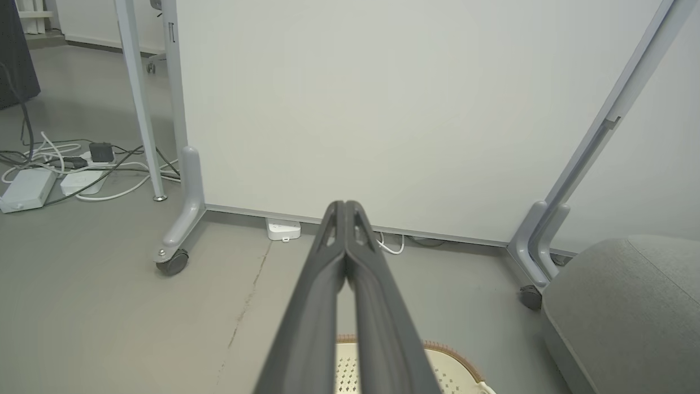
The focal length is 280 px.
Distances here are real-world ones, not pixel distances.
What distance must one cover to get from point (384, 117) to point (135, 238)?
0.708m

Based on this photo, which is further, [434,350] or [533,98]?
[533,98]

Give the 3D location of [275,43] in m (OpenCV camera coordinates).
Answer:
(-0.149, -0.311, 0.547)

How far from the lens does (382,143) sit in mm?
668

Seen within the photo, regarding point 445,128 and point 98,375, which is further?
point 445,128

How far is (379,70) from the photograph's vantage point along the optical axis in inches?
22.72

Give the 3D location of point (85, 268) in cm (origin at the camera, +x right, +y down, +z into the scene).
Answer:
(-60.7, 16.6, 61.5)

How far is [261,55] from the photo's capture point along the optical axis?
22.00 inches

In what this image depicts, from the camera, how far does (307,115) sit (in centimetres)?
62.8

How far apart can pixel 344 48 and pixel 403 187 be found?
0.366 m

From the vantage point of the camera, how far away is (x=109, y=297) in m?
0.573

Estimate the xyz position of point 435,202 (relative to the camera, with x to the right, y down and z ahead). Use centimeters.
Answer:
(23.9, 1.4, 76.2)

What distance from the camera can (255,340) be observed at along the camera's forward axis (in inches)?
21.92

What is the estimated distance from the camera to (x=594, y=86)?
59.4cm

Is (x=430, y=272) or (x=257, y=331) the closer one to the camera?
(x=257, y=331)

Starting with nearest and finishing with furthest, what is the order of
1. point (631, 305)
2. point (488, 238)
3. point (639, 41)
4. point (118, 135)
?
point (631, 305), point (639, 41), point (488, 238), point (118, 135)

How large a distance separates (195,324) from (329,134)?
49.7 centimetres

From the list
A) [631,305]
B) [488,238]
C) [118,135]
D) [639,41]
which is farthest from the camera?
[118,135]

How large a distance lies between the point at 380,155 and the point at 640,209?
2.670 feet

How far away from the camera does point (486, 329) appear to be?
671mm

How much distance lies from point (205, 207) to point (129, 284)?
24.7cm

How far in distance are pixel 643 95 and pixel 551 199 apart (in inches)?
12.54

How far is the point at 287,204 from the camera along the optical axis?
29.97 inches
